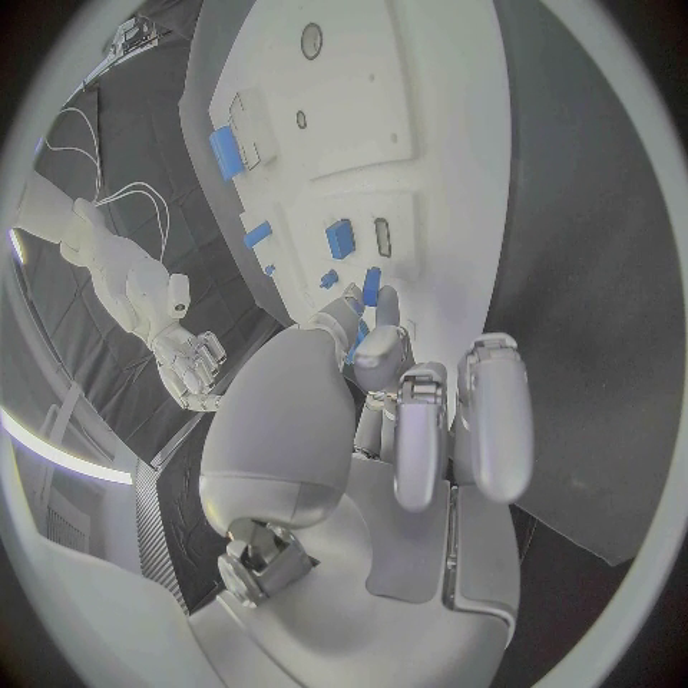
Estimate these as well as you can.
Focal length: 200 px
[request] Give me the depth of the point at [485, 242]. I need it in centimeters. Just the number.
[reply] 8.5
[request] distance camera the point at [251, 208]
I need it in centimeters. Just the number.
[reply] 27.0
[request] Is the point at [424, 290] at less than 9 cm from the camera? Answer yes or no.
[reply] No
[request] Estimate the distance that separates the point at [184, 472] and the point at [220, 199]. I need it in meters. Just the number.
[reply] 1.234
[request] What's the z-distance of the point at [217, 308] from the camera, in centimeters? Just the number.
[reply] 104.7
